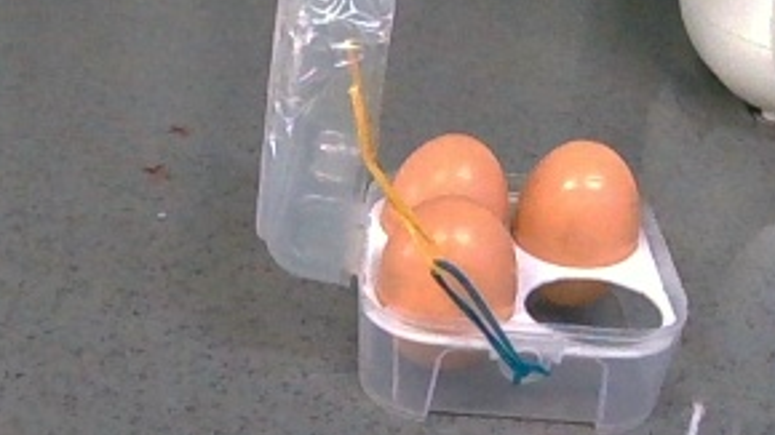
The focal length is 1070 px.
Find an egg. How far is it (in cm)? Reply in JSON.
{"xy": [455, 164], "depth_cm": 34.5}
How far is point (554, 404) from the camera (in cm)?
32.4
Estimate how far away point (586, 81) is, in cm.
59.6
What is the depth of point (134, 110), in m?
0.53
